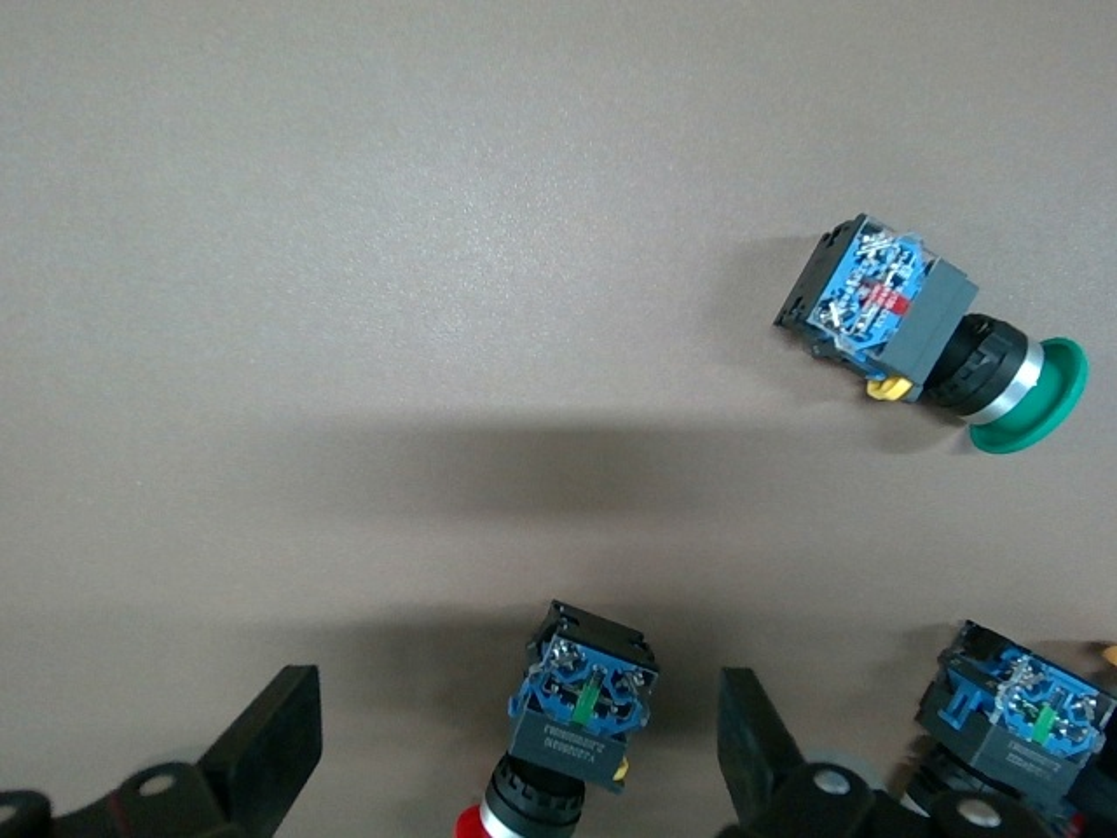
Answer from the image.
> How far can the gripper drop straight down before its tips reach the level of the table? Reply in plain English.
I'd estimate 0.053 m.
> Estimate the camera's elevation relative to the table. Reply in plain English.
It's 0.210 m up.
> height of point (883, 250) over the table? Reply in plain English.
It's 0.028 m up.
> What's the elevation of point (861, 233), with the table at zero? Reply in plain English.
It's 0.027 m up.
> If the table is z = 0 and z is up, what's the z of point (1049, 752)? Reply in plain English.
Its height is 0.029 m.
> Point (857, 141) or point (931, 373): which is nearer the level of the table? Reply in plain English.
Point (857, 141) is lower.
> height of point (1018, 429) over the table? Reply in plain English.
It's 0.026 m up.
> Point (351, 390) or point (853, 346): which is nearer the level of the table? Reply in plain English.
It's point (351, 390).
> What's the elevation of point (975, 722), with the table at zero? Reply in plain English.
Its height is 0.023 m.
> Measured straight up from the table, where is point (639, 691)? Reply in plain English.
Its height is 0.026 m.
